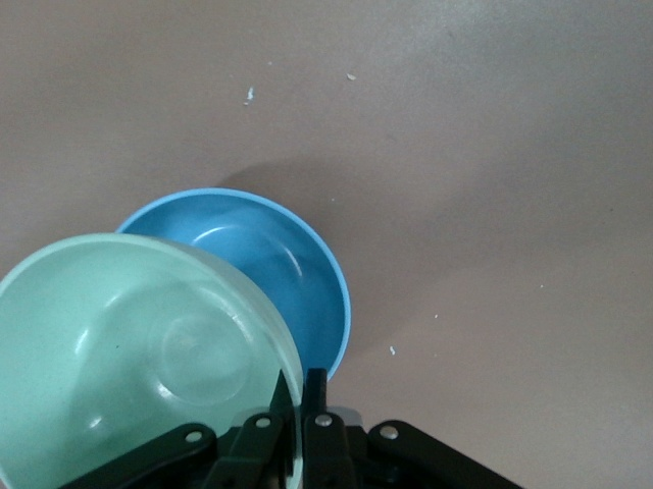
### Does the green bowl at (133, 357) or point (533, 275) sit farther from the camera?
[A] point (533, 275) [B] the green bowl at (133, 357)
A

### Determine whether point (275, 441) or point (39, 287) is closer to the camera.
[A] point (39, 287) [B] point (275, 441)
B

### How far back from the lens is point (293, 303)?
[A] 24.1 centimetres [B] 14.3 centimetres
A

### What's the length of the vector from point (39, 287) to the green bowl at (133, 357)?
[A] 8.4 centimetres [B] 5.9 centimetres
B

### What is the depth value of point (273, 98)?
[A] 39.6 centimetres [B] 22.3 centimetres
B

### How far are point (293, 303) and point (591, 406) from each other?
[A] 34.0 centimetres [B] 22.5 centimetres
B

